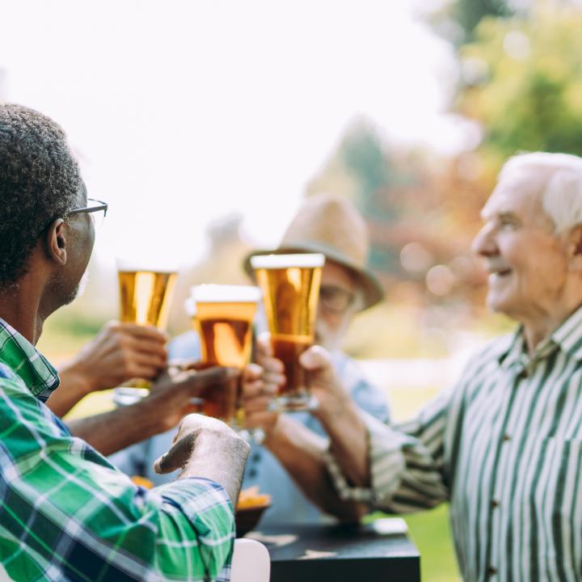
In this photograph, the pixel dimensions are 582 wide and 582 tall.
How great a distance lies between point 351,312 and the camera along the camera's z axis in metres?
3.31

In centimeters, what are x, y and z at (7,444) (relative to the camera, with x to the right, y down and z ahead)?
(-38, 20, 112)

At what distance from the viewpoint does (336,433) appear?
2557 mm

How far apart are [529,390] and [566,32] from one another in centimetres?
1057

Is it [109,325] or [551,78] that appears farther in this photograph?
[551,78]

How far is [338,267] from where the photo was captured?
126 inches

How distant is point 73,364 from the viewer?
2297 mm

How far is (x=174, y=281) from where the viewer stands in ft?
7.42

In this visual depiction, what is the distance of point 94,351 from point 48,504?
1210mm

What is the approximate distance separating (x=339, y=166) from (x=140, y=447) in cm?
3688

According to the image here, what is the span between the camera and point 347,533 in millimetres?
2332

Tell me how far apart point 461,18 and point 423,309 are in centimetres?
868

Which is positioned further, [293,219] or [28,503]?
[293,219]

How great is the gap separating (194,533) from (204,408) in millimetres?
1118

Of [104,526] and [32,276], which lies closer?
[104,526]

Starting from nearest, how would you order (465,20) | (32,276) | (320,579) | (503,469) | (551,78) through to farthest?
(32,276)
(320,579)
(503,469)
(551,78)
(465,20)

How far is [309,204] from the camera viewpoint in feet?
10.9

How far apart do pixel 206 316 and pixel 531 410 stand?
102 cm

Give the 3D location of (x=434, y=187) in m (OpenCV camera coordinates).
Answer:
(3.23, -2.32, 18.89)

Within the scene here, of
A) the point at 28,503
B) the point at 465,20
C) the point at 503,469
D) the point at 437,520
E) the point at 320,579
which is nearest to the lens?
the point at 28,503

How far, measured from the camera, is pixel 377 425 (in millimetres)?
2680

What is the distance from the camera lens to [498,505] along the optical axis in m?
2.44

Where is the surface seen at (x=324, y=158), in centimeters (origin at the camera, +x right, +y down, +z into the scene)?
(159, -628, 3984)
